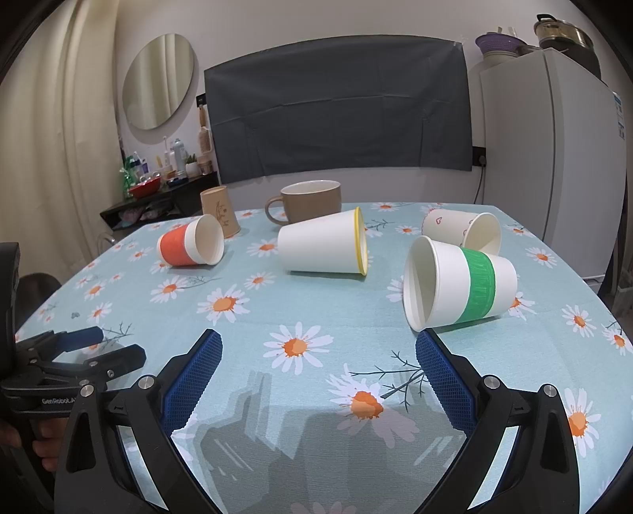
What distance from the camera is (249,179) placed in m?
1.056

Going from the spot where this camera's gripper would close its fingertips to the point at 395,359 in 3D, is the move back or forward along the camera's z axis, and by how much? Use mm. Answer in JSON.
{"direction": "forward", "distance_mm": 35}

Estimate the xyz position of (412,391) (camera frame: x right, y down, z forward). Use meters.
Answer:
(0.065, 0.086, 0.138)

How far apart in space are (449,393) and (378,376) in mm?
88

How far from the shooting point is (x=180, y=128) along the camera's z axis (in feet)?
3.144

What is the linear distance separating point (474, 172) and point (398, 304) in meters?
0.980

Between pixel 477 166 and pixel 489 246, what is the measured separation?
0.882 meters

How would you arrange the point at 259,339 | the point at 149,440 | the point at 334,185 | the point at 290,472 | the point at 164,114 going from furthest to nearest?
1. the point at 164,114
2. the point at 334,185
3. the point at 259,339
4. the point at 290,472
5. the point at 149,440

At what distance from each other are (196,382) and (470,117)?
1.162 meters

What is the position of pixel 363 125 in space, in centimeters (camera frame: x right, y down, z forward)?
(19.2, -55.3, 85.1)

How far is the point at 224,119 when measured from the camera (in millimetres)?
924

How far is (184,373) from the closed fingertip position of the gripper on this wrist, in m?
0.074

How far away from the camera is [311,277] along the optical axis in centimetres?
27.6

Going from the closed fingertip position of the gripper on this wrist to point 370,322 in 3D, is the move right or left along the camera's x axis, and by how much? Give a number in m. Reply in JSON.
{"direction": "right", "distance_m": 0.046}

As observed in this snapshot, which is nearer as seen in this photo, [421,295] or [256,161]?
[421,295]

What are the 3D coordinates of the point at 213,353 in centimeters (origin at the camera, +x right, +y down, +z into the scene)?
(-4.7, 4.1, 9.9)

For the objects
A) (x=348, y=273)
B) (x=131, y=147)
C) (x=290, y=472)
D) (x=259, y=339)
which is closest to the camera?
(x=290, y=472)

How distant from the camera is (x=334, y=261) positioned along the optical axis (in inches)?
9.78

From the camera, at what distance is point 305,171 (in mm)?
994

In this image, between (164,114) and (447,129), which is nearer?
(447,129)

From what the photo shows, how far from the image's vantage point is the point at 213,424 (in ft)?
0.417

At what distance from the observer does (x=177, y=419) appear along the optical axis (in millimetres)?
61

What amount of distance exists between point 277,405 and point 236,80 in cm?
118.1

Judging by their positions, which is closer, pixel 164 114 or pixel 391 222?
pixel 391 222

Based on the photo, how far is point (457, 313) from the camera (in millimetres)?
154

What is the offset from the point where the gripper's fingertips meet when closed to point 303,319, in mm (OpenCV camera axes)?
(-12, 14, 87)

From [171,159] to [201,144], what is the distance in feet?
0.657
